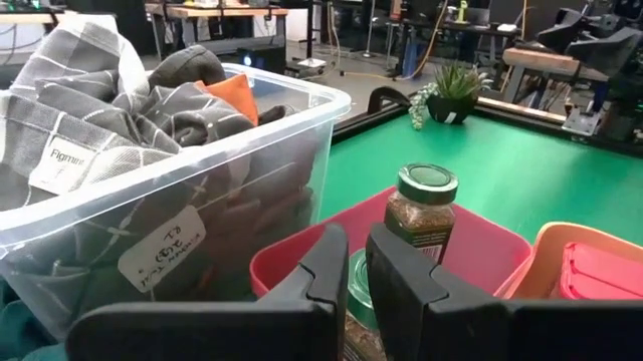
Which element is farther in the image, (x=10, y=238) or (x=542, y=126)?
(x=542, y=126)

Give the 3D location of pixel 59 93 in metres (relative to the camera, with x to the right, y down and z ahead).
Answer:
(-0.153, -0.052, 0.186)

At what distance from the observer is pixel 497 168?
0.491 metres

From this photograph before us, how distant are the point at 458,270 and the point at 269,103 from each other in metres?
0.241

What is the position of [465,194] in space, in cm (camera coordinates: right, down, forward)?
(18.6, 1.4, 42.7)

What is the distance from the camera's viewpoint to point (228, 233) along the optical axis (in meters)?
0.225

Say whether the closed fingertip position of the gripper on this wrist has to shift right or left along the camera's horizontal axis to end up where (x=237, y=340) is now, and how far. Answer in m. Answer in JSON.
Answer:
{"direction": "left", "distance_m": 0.020}

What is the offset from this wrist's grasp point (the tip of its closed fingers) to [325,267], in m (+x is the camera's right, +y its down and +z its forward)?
(-0.010, 0.000, -0.037)

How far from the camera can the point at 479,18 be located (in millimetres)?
3564

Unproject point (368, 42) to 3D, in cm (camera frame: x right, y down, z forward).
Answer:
(58.4, -189.3, 434.5)

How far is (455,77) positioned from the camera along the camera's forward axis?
644mm

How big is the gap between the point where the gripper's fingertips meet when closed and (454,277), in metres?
0.045

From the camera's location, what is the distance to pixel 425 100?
0.678 metres

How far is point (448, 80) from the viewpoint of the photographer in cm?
64.8

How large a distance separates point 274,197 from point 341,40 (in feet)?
15.548

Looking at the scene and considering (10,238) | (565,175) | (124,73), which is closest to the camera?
(10,238)

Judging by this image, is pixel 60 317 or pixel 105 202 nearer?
pixel 105 202

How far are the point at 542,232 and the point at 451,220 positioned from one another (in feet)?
0.217

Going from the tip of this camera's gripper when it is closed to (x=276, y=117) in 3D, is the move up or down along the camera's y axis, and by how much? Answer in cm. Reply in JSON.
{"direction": "up", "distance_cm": 7.6}

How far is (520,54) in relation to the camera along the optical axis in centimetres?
210.9

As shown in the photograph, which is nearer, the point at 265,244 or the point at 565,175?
the point at 265,244

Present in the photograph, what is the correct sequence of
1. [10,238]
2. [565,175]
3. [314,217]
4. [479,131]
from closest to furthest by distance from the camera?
[10,238] < [314,217] < [565,175] < [479,131]

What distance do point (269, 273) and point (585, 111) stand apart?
0.719 metres

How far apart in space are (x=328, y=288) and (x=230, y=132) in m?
0.186

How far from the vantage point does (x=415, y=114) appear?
0.660 metres

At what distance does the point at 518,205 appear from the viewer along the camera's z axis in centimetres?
40.6

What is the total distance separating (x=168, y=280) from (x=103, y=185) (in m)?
0.080
